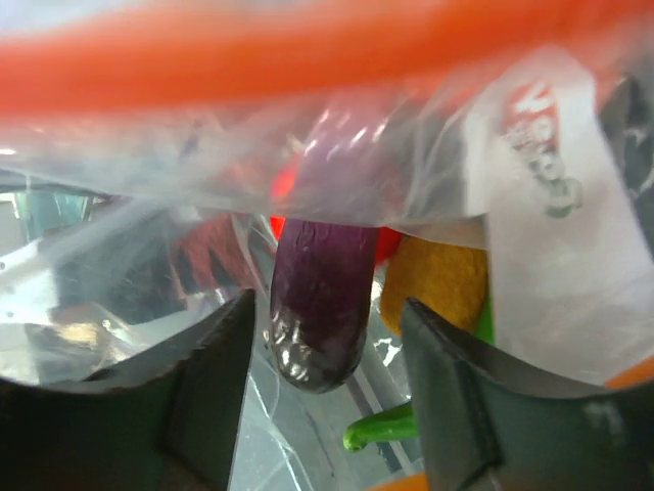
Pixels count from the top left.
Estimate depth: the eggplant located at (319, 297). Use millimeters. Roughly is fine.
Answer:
159
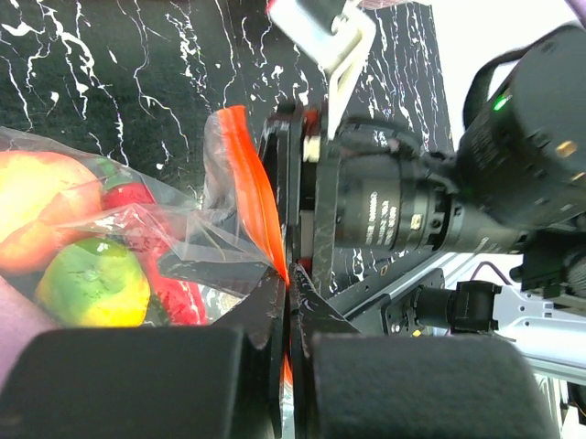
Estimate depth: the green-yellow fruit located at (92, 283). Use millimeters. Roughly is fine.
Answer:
191
